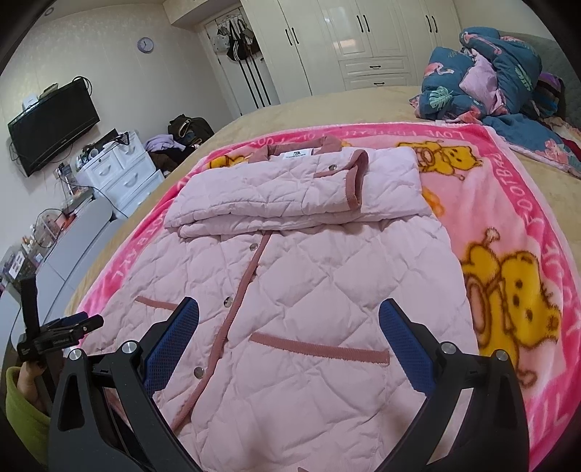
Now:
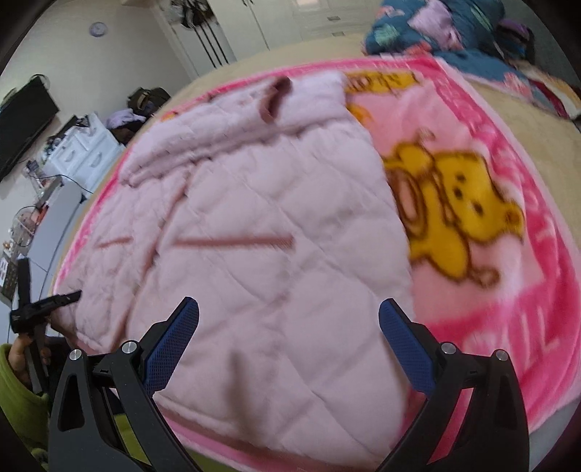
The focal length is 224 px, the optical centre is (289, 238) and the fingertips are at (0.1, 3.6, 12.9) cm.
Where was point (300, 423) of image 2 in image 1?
out of view
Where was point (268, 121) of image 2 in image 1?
[354, 208]
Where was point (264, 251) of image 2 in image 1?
[362, 365]
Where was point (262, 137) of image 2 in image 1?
[343, 222]
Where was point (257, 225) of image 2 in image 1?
[351, 335]
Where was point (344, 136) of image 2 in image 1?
[427, 236]
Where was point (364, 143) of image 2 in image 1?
[447, 249]
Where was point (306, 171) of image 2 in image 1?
[396, 277]
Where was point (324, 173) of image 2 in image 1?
[414, 283]
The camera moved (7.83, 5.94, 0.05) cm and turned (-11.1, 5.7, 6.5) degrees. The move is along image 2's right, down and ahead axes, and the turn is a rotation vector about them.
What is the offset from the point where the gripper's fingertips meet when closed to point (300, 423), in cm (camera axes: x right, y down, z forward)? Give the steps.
In image 1: out of view, so can't triangulate
Depth ≈ 9.8 cm
Right of the camera ≈ 0.7 cm
Down from the camera ≈ 11.0 cm
Offset = (right, down, depth) - fingertips = (0.7, 11.0, 9.8) - (0.1, 3.6, 12.9) = (0.6, 7.4, -3.1) cm
If I closed now, would that point be between the fingertips? no
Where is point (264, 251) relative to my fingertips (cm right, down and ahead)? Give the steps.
In image 1: (362, 365)
Lens distortion: too large to triangulate
Depth ≈ 19.1 cm
Right of the camera = (x - centre x) · depth / focal length = (264 - 289) · 19.1 / 224 = -2.1 cm
Down from the camera = (y - centre y) · depth / focal length = (251 - 238) · 19.1 / 224 = 1.1 cm
Offset = (right, down, depth) - fingertips = (-2.1, 1.1, 19.1) - (0.1, 3.6, 12.9) = (-2.2, -2.5, 6.2) cm
If I closed now, would that point be between the fingertips? no
